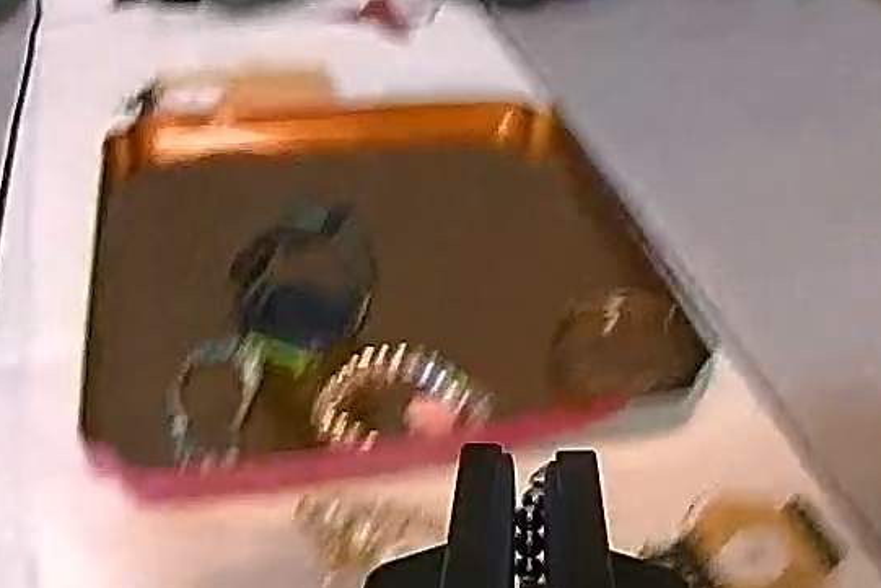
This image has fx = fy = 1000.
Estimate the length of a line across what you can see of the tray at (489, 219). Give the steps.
Actual size ≈ 26.3 cm
Edges: (88, 308), (673, 285)
Size in the image = sqrt((673 - 88)^2 + (308 - 285)^2) = 585 px
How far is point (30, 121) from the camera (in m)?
0.538
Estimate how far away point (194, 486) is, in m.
0.331
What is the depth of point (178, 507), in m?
0.332
